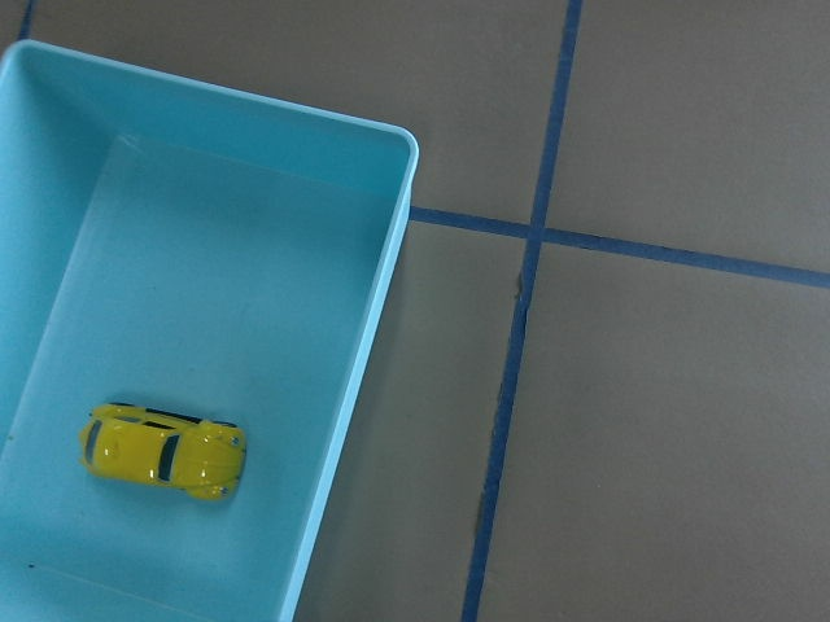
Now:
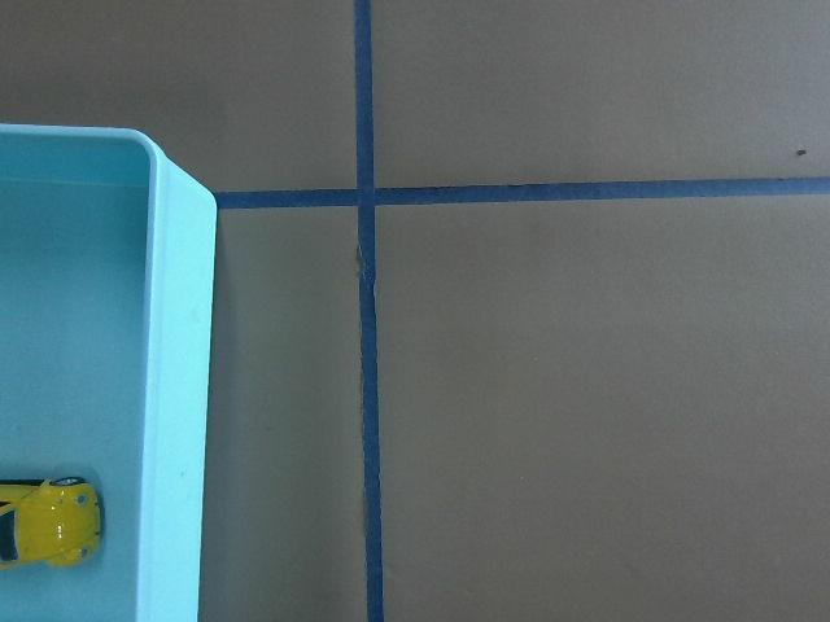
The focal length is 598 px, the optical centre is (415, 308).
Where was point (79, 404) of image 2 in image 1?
[249, 360]
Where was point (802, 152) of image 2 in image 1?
out of view
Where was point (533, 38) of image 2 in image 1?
[701, 132]
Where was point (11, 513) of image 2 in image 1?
[175, 437]
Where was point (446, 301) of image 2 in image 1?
[590, 336]
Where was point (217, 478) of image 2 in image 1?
[353, 453]
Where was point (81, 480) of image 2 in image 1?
[235, 426]
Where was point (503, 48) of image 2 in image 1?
[674, 135]
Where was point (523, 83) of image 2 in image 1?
[686, 166]
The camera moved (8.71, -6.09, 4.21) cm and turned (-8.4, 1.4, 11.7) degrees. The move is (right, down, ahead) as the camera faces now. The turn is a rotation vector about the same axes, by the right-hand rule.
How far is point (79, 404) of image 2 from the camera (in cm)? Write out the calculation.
In image 1: (249, 360)
Lens distortion: small
Corrected for the turn = (249, 360) rotated by (8.4, -1.4, -11.7) degrees = (239, 307)
Disparity in x = 239 - 79 = 160 px
Pixels from centre = 239 - 415 = -176 px
Depth = (focal length × move right - pixels from centre × move ahead) / disparity = (598 × 8.71 - (-176) × 4.21) / 160 = (5208.58 - (-740.96)) / 160 = 5949.54 / 160 = 37.2 cm
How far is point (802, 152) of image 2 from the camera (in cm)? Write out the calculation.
In image 1: out of view, so can't triangulate
Depth ≈ 37.3 cm
